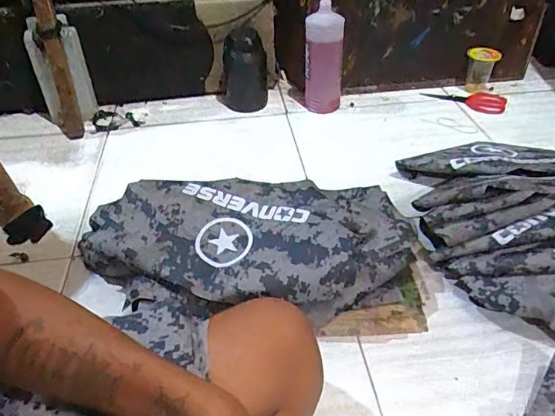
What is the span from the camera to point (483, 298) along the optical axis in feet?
1.98

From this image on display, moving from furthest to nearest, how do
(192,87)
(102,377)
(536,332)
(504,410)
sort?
(192,87) > (536,332) > (504,410) > (102,377)

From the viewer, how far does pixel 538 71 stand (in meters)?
1.33

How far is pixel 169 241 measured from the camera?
632mm

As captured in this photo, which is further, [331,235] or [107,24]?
[107,24]

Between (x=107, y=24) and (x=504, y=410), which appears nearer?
(x=504, y=410)

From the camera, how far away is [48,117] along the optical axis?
1.09 m

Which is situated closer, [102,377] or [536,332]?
[102,377]

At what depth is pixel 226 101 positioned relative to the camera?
1.17 m

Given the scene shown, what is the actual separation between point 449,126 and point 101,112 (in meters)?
0.81

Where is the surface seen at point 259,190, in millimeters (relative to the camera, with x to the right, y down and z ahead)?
(-27, -27, 698)

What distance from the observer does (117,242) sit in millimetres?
636

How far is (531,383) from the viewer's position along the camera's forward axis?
549mm

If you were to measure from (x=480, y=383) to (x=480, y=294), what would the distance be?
11.5cm

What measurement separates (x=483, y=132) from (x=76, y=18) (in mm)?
993

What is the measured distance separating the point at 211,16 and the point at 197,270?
0.73 meters

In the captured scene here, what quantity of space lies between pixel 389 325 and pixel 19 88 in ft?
3.21

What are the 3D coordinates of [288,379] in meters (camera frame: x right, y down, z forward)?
(0.010, 0.151, 0.408)

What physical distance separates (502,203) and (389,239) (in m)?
0.17

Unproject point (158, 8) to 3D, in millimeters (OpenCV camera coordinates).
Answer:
(-271, -454, 1055)

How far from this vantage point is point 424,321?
0.61 meters

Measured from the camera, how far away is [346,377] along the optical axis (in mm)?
556

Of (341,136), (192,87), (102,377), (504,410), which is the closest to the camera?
(102,377)
